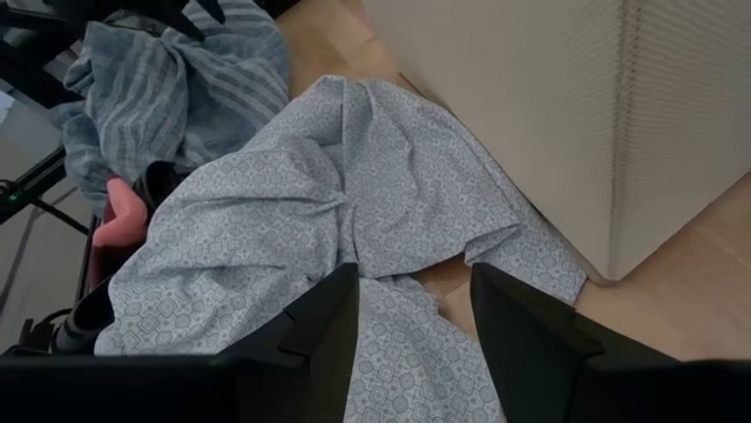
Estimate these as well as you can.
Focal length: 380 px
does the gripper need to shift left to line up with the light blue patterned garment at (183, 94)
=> Yes
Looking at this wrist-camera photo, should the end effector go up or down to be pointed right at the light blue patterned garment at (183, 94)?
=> Up
